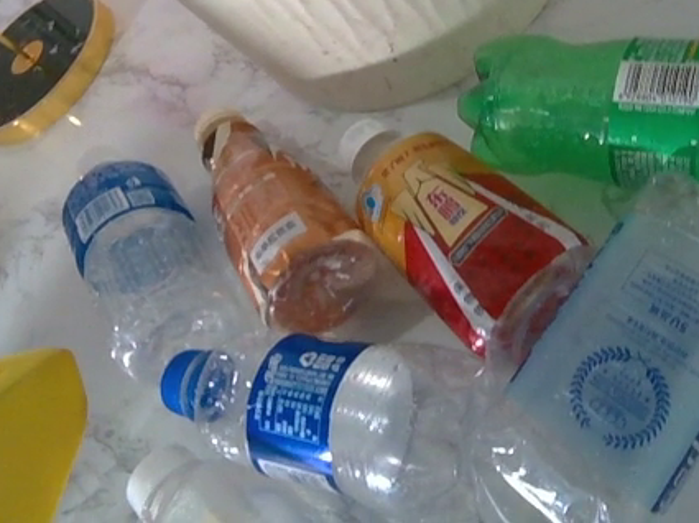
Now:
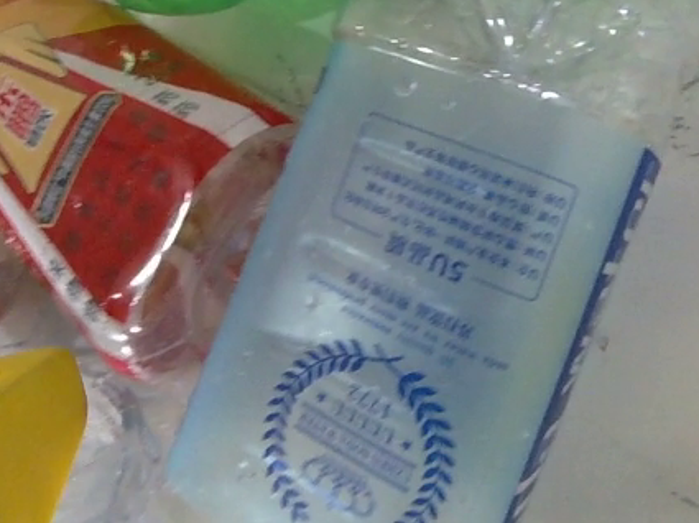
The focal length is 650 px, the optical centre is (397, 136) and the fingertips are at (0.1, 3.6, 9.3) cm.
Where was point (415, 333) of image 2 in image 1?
[658, 350]
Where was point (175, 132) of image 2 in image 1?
[537, 235]
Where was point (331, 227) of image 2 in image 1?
[621, 295]
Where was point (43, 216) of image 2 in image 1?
[455, 260]
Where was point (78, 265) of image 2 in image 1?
[473, 287]
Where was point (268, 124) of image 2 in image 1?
[581, 241]
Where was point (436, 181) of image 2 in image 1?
[678, 285]
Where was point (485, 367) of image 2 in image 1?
[690, 374]
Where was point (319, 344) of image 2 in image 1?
[607, 347]
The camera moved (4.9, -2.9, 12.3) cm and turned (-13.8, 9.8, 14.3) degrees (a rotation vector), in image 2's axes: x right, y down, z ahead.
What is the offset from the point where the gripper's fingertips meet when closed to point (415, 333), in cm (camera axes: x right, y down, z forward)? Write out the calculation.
Same point in image 1: (658, 350)
Lens distortion: small
Without the rotation = (658, 350) rotated by (13.8, -9.8, -14.3) degrees = (551, 130)
Disparity in y = 130 - 333 = -203 px
Pixels from centre = 130 - 136 = -6 px
Depth = (focal length * move down - pixels from centre * move ahead) / disparity = (650 * (-2.9) - (-6) * 12.3) / (-203) = (-1885 - (-73.8)) / (-203) = -1811.2 / (-203) = 8.9 cm
Right of the camera = (x - centre x) * depth / focal length = (415 - 397) * 8.9 / 650 = 0.2 cm
Down from the camera = (y - centre y) * depth / focal length = (333 - 136) * 8.9 / 650 = 2.7 cm
From the fingertips = (right, down, depth) - fingertips = (0.2, 2.7, 8.9) - (0.1, 3.6, 9.3) = (0.1, -0.9, -0.4) cm
Between the fingers? yes
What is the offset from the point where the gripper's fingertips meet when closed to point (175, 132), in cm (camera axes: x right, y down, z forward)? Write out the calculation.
Same point in image 1: (537, 235)
Lens distortion: small
Without the rotation = (537, 235) rotated by (13.8, -9.8, -14.3) degrees = (424, 55)
Disparity in x = 424 - 175 = 249 px
Pixels from centre = 424 - 397 = 27 px
Depth = (focal length * move right - pixels from centre * move ahead) / disparity = (650 * 4.9 - 27 * 12.3) / 249 = (3185 - 332.1) / 249 = 2852.9 / 249 = 11.5 cm
Right of the camera = (x - centre x) * depth / focal length = (175 - 397) * 11.5 / 650 = -3.9 cm
Down from the camera = (y - centre y) * depth / focal length = (132 - 136) * 11.5 / 650 = -0.1 cm
From the fingertips = (right, down, depth) - fingertips = (-3.9, -0.1, 11.5) - (0.1, 3.6, 9.3) = (-4.0, -3.7, 2.2) cm
Between the fingers? no
